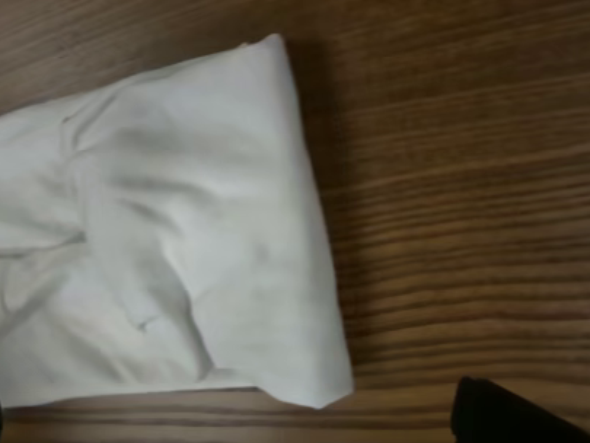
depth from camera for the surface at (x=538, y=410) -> It's roughly 0.081 m from the lens.
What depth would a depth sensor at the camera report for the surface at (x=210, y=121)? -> Roughly 0.199 m from the viewpoint.
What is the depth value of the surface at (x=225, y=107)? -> The surface at (x=225, y=107) sits about 0.196 m away.
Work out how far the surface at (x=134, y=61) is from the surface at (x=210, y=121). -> roughly 0.068 m
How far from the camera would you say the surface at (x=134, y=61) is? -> That's 0.232 m.
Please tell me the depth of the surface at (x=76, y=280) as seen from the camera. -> 0.258 m.
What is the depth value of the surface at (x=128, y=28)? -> 0.228 m or so.
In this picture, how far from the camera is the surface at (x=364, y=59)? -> Roughly 0.209 m from the viewpoint.
